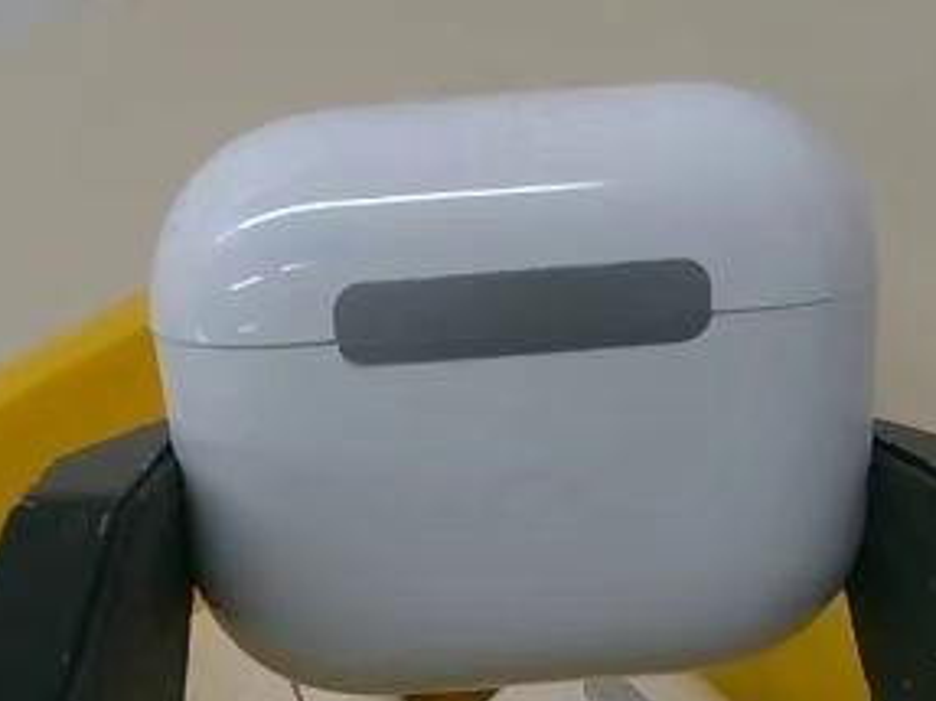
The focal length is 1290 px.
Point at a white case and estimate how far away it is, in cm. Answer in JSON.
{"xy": [520, 357], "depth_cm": 8.5}
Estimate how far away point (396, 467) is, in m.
0.09
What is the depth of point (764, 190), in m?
0.08
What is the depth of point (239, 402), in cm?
8.6
